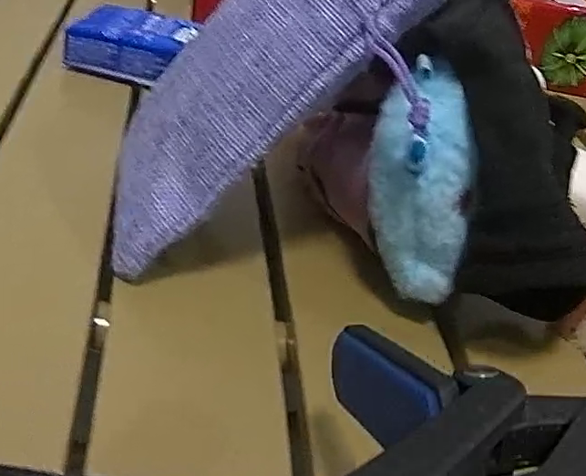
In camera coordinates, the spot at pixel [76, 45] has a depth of 349 millimeters.
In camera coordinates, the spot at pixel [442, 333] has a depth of 239 millimeters.
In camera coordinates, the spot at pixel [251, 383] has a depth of 202 millimeters.
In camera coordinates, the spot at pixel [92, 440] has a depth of 170 millimeters.
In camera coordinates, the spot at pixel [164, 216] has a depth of 219 millimeters.
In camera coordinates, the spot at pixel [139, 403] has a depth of 185 millimeters.
